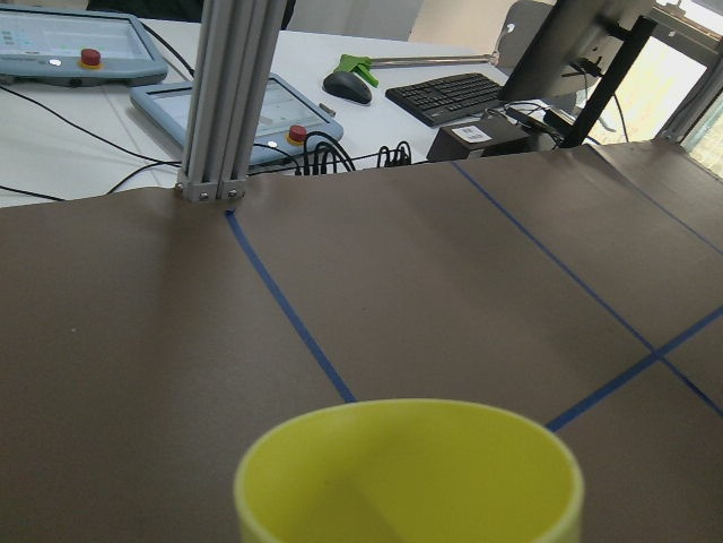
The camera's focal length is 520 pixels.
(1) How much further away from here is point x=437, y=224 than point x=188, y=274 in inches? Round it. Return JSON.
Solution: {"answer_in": 8}
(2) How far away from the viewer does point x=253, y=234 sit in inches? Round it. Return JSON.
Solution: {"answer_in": 21}
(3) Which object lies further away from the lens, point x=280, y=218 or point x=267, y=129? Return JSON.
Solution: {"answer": "point x=267, y=129"}
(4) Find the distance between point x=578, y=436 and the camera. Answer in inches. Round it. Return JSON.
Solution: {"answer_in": 19}
